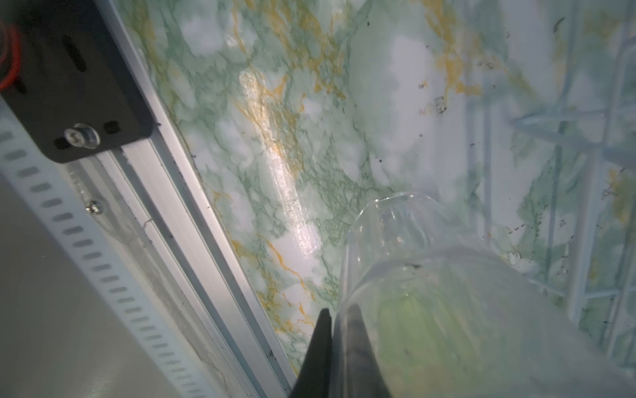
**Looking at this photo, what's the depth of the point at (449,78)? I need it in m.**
Looks like 0.123 metres.

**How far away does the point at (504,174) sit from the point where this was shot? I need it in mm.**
Looks like 141 millimetres.

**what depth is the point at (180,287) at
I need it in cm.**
Estimated at 18.3 centimetres.

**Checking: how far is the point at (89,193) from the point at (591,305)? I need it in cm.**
~38.5 centimetres

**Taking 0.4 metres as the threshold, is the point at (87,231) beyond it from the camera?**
No.

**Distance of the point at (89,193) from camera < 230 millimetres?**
Yes.

